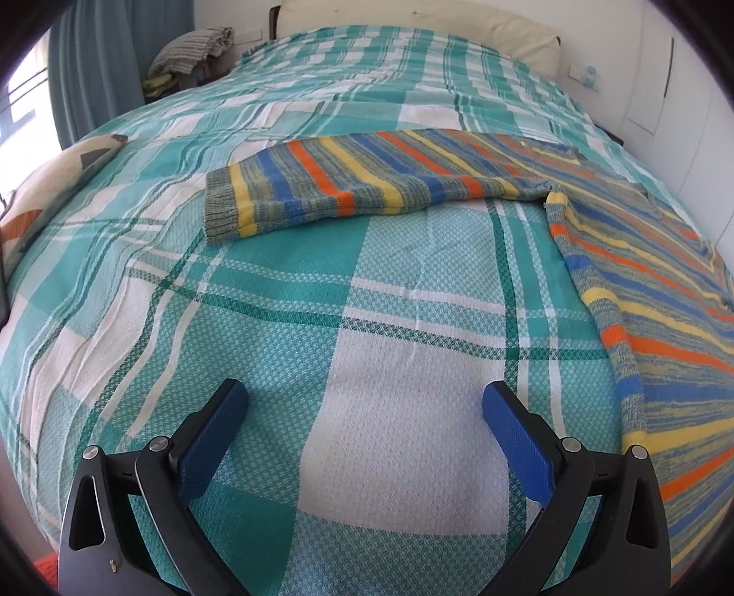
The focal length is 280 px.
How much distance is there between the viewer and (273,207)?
0.466 feet

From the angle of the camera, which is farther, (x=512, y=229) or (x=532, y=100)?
(x=532, y=100)

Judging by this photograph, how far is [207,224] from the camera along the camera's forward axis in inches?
5.37

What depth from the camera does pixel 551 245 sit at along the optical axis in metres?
0.147

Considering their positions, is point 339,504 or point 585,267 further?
point 585,267

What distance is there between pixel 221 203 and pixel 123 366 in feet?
0.354

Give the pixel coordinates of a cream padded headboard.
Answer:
[436, 23]

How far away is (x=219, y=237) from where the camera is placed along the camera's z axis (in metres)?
0.138

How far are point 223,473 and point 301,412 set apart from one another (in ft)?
0.119

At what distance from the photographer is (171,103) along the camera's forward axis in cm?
59.2

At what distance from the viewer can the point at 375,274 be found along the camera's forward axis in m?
0.127

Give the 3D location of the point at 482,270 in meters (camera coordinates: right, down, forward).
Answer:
(0.059, -0.016, 0.131)

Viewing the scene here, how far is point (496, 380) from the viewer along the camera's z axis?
9.5 centimetres

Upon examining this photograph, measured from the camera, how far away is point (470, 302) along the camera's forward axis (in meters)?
0.117

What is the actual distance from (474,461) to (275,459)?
64 mm

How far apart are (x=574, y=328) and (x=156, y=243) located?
0.780 ft

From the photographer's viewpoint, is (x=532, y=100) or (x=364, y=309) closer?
(x=364, y=309)

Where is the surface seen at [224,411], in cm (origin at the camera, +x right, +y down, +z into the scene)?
(-4.4, 3.5, 7.8)

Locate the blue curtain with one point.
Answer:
(92, 68)
